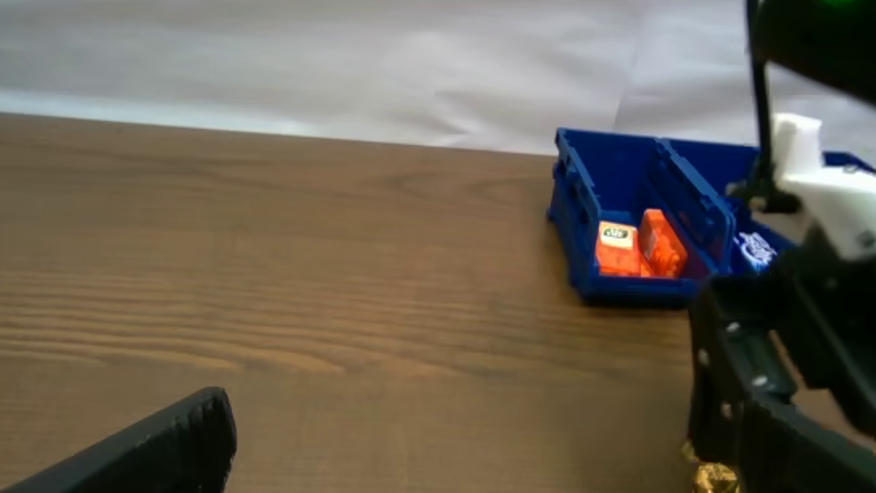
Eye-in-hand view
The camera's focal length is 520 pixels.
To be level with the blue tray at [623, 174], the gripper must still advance 15.8 in.
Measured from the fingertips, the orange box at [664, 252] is 12.9 in away.
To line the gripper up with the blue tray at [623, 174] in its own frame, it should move 4.5 in right and 3.9 in down.
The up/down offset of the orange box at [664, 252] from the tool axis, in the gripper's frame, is 4.5 in down.
